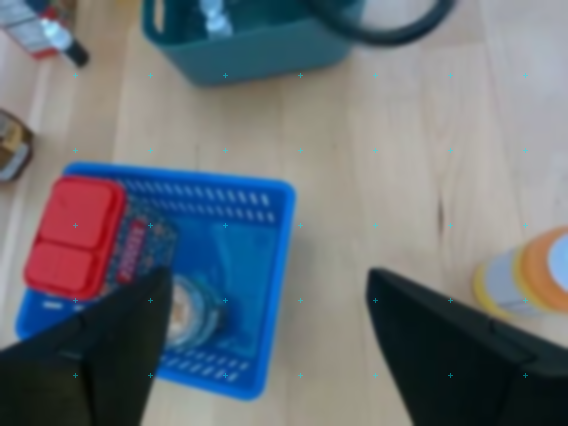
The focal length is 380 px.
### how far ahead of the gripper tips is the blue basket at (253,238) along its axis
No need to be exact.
146 mm.

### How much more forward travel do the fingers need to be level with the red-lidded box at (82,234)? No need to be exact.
89 mm.

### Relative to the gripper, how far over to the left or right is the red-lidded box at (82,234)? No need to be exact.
Left: 90 mm.

